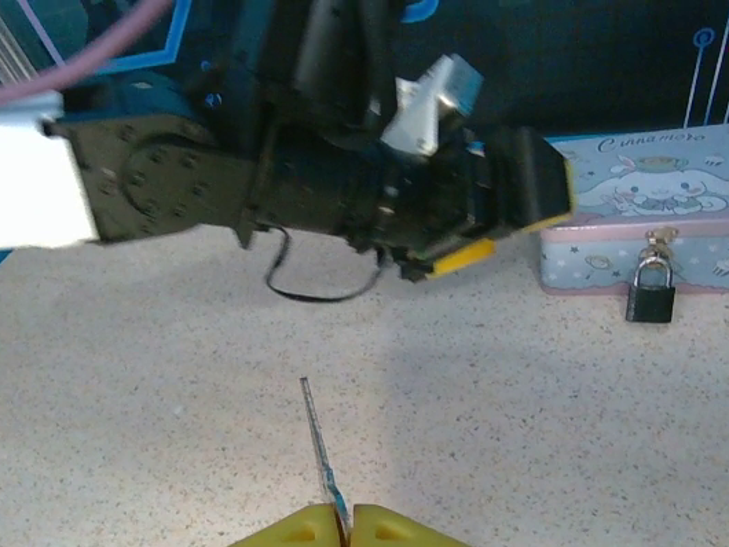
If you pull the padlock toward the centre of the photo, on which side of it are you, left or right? left
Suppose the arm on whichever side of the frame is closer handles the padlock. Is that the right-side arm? yes
